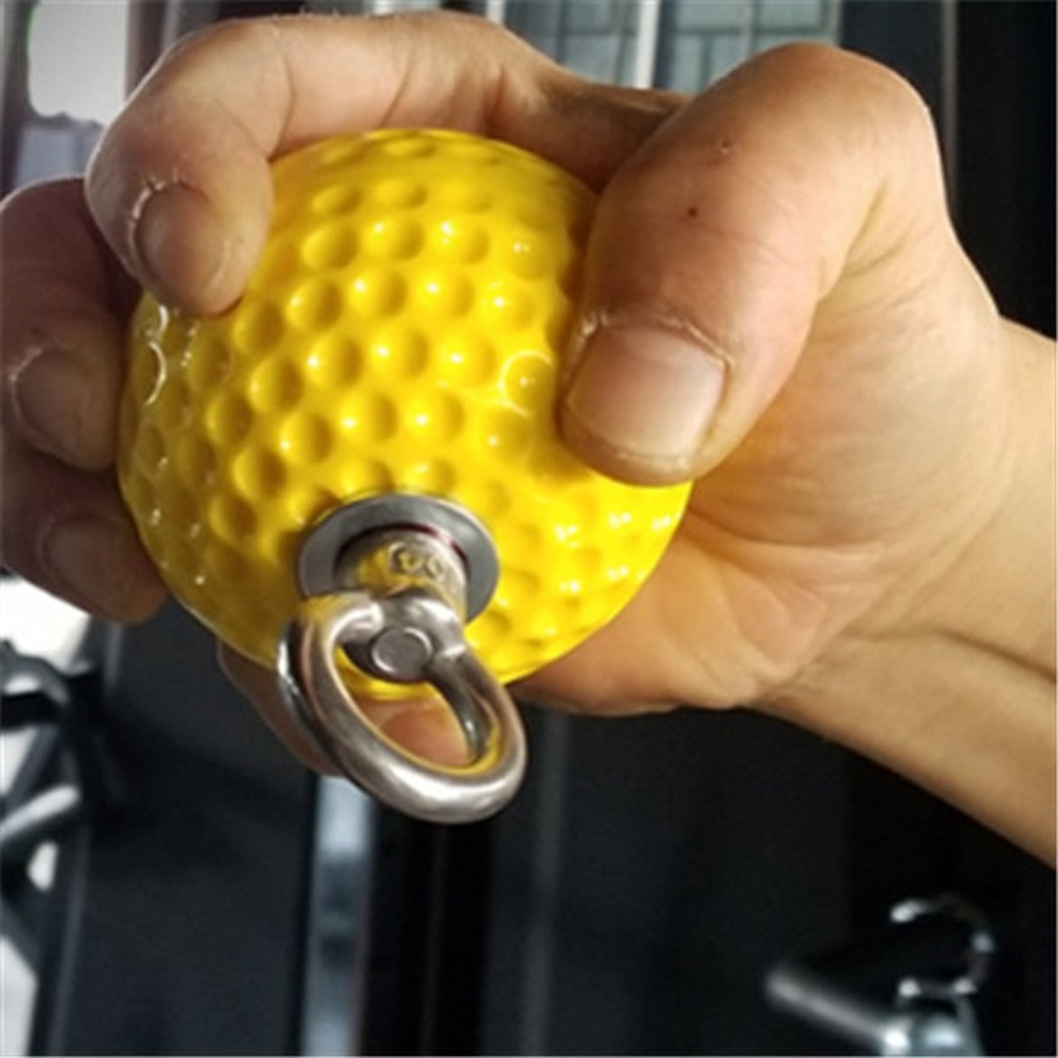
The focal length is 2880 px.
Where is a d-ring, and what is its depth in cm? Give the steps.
Location: (434, 669)
Edge pixels: (298, 610), (508, 799)
Apparent span = √((508 - 298)² + (799 - 610)²) = 283 px
Actual span ≈ 3.2 cm
Depth = focal length · actual span / apparent span = 2880 · 3.2 / 283 = 32.6 cm
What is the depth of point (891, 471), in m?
0.464
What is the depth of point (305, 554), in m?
0.350
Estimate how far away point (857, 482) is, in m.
0.461
